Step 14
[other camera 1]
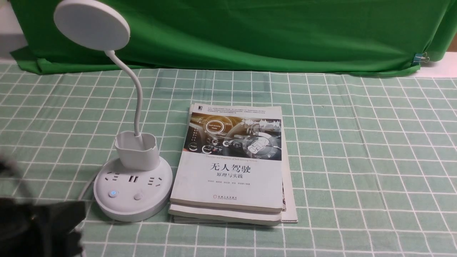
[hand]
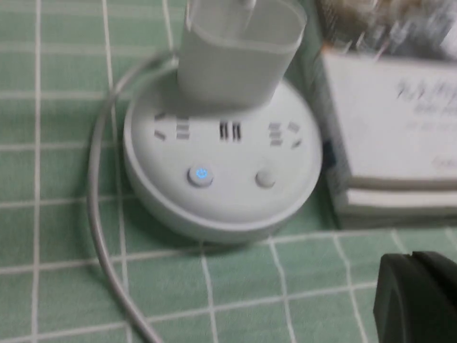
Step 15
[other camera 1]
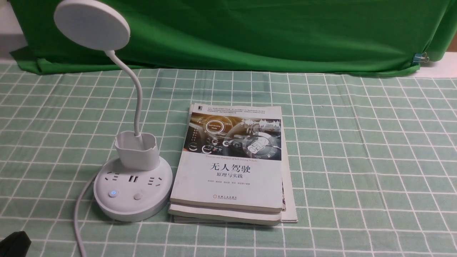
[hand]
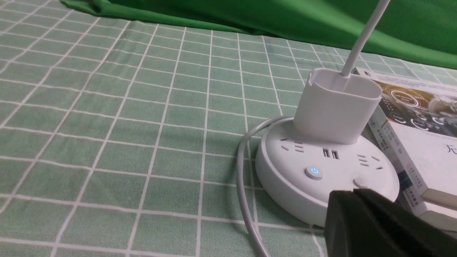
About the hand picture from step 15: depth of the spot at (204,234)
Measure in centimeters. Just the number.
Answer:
25.2
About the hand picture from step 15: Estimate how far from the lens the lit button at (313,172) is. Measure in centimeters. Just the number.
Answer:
28.2
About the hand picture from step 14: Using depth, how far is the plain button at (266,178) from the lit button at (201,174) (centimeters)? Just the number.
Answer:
4.2
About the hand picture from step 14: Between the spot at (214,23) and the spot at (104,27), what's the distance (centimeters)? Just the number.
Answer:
12.4
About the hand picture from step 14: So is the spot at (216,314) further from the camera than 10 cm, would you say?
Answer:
yes
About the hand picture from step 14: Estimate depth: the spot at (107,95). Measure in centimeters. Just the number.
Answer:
31.6
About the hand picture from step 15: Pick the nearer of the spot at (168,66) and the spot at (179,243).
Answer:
spot at (179,243)
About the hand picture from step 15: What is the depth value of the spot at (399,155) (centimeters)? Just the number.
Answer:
33.1
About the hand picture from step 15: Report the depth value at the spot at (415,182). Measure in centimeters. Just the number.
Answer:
29.9
